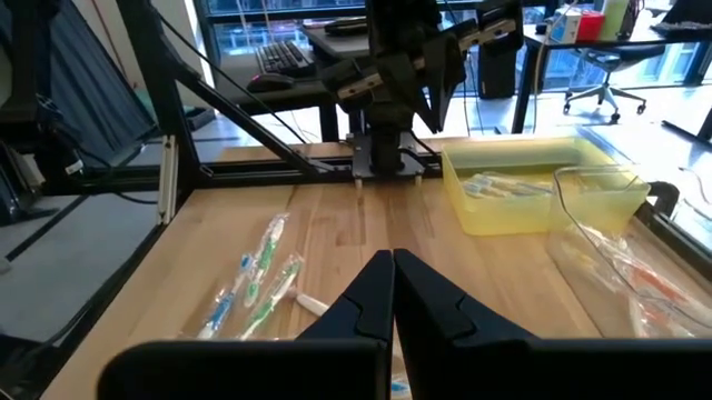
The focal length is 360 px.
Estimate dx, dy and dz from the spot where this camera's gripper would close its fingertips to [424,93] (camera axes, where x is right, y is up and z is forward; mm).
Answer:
(42, 110, 203)

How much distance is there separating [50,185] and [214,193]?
317mm

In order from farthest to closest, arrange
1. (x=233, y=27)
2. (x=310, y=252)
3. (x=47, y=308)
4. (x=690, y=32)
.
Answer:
(x=233, y=27)
(x=690, y=32)
(x=47, y=308)
(x=310, y=252)

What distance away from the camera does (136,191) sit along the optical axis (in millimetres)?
674

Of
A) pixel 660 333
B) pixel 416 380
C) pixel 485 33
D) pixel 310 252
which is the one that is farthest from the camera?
pixel 310 252

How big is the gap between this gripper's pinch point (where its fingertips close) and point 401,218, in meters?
0.453

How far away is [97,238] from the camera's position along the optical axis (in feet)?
6.345

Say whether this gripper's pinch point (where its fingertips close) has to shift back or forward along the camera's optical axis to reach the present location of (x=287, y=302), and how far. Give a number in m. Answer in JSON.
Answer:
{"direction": "forward", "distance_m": 0.315}

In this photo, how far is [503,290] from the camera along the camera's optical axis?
42.5 centimetres

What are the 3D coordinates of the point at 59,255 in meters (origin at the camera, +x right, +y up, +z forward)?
(-1.555, -0.285, 1.823)

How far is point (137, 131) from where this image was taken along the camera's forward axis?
9.484 feet

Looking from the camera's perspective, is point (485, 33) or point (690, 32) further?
point (690, 32)

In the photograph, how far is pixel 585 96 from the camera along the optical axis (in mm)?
3165

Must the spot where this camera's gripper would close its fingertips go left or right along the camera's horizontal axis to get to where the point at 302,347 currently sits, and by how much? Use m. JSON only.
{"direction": "left", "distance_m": 0.016}

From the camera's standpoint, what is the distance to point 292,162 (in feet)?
2.115

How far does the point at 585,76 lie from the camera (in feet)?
10.862

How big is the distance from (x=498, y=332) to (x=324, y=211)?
532 millimetres

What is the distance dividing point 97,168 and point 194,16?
306.3 cm

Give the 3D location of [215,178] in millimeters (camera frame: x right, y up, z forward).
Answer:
(-273, 39, 662)

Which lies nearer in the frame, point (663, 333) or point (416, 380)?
point (416, 380)

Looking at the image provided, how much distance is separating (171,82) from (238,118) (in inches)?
4.39

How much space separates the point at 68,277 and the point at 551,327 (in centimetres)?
206.5

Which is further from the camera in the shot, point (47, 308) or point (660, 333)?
point (47, 308)

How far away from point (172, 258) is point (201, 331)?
0.162m

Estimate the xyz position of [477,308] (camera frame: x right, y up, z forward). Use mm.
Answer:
(22, -21, 68)

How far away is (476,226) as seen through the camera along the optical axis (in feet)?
1.656

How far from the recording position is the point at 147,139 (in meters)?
3.014
